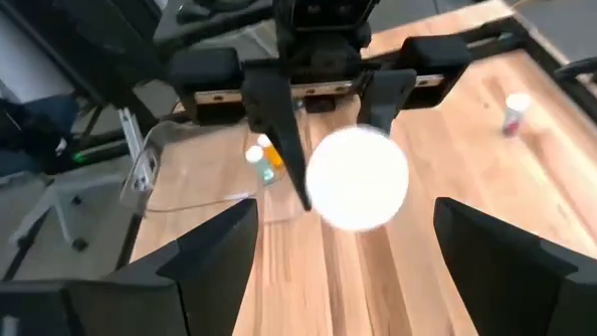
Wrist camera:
How far are the pincers' tips from the small bottle located at (x=255, y=158), in centimeters?
41.2
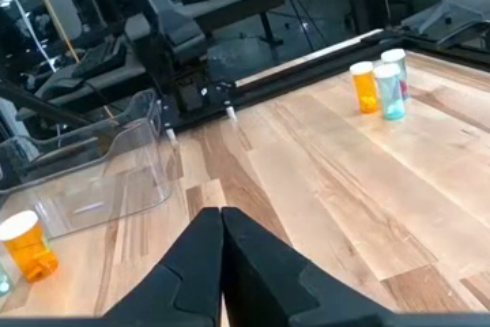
How far are the pincers' tips from the orange bottle located at (x=21, y=230), in centimeters?
39.1
